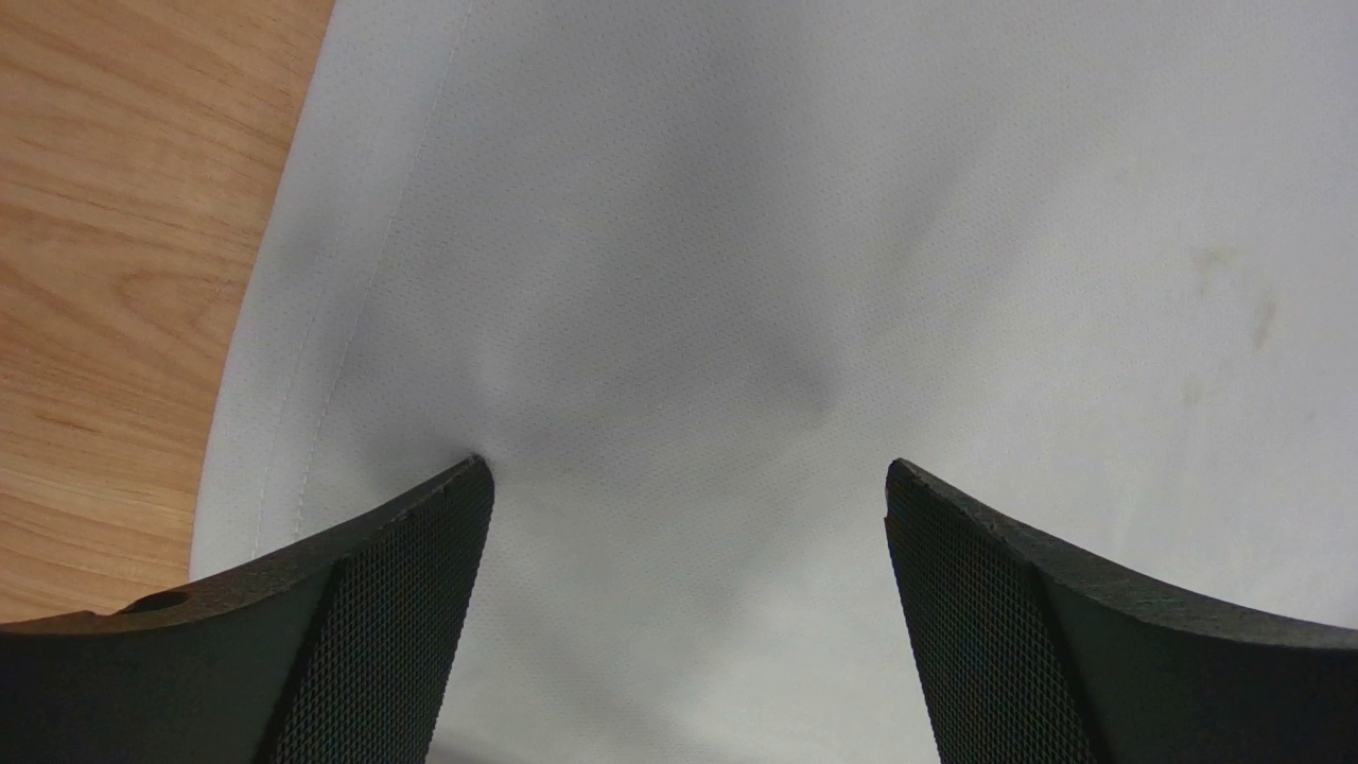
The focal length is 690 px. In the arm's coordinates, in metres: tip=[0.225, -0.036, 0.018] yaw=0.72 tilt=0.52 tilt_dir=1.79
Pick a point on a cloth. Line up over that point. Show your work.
Cloth: pixel (704, 253)
Where the gripper would land: (668, 442)
Error right in the image: about 0.008 m
Error up in the image: about 0.044 m
Image right, in the arm's axes = (cos(yaw), sin(yaw)) = (cos(0.72), sin(0.72)) = (0.752, 0.659)
Image up, in the arm's axes = (-sin(yaw), cos(yaw)) = (-0.659, 0.752)
Move = error right * image right + error up * image up = 0.008 * (0.752, 0.659) + 0.044 * (-0.659, 0.752) = (-0.023, 0.038) m
Goal = tip + move = (0.225, -0.036) + (-0.023, 0.038) = (0.202, 0.002) m
Length of the move = sqrt((-0.023)^2 + 0.038^2) = 0.044 m
Lined up before the move (within 0.02 m)? 0.044 >= 0.02, so no
